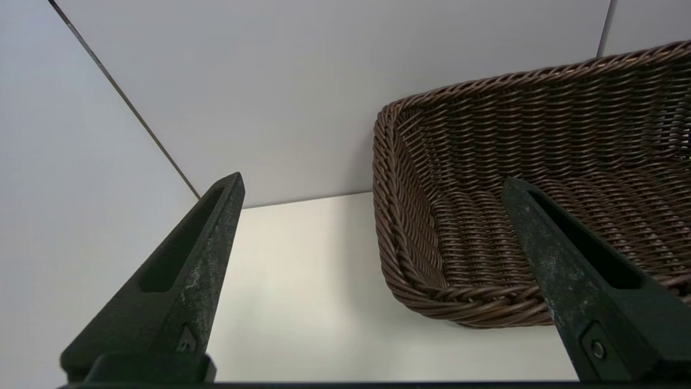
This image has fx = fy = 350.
Which is closer: the surface at (89, 61), the surface at (104, 324)?
the surface at (104, 324)
How far from the camera would you say the surface at (618, 309) is?
about 67 mm
The surface at (267, 323) is less than 190 mm from camera, true?
no
Are the camera and the surface at (365, 75) separated by more than 240 mm?
yes
